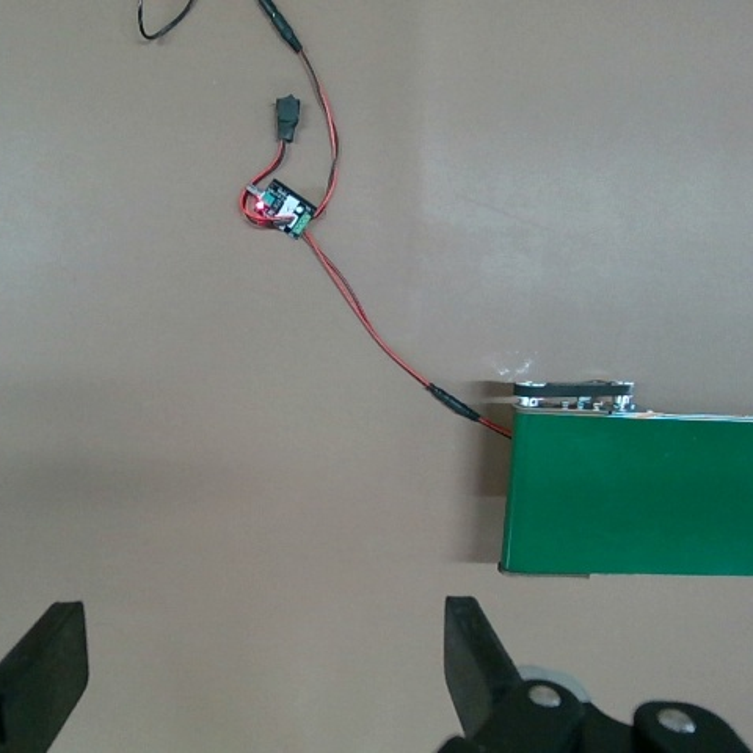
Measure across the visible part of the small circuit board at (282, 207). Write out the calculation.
True size ≈ 4.7 cm
Edges: (263, 194), (306, 223)
Size in the image = √((306 − 263)² + (223 − 194)²) = 52 px
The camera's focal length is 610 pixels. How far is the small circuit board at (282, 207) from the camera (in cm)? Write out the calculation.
Depth = focal length × true size ÷ size in the image = 610 × 4.7 ÷ 52 = 55.1 cm
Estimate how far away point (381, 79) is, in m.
0.554
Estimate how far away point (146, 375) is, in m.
0.592
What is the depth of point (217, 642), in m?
0.636
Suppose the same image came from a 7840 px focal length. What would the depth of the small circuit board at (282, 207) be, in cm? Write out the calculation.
Depth = focal length × true size ÷ size in the image = 7840 × 4.7 ÷ 52 = 708.6 cm
